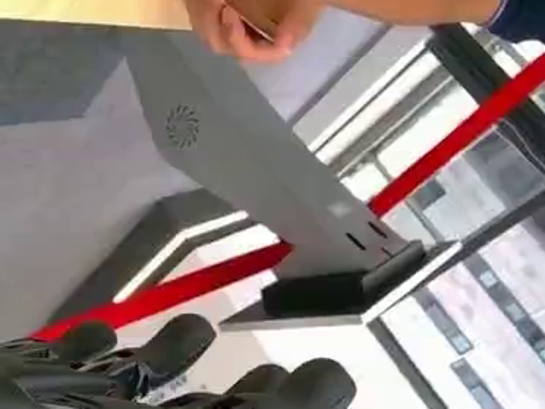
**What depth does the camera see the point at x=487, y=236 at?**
Looks like 3.578 m.

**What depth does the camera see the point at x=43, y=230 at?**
Looks like 2.657 m.

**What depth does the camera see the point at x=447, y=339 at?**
Looks like 3.848 m.

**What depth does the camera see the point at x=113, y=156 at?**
Looks like 2.498 m.

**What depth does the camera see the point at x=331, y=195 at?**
Looks like 1.309 m.

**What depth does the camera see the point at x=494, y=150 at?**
Looks like 3.654 m.

